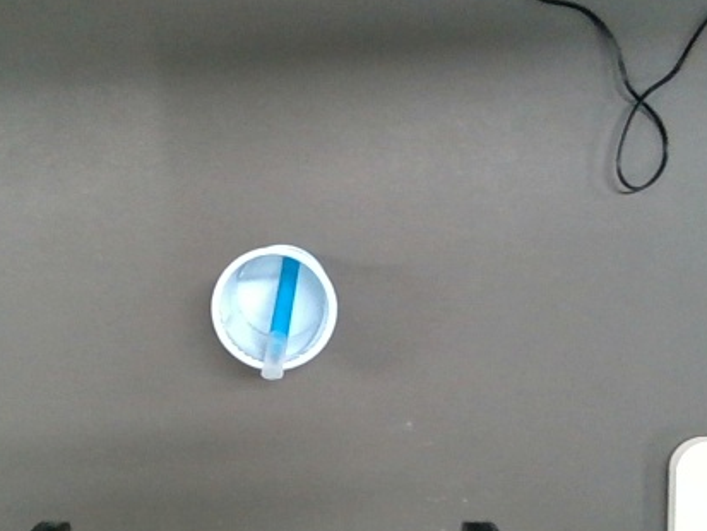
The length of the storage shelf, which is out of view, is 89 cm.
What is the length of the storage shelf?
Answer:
89 cm
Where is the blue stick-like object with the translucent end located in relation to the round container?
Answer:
The blue stick-like object is in the round white container, with its translucent end resting on the rim.
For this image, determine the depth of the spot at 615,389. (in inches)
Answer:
23.3 inches
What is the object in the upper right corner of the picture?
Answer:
A looped black cable
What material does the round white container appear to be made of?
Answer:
The round white container appears to be made of plastic.
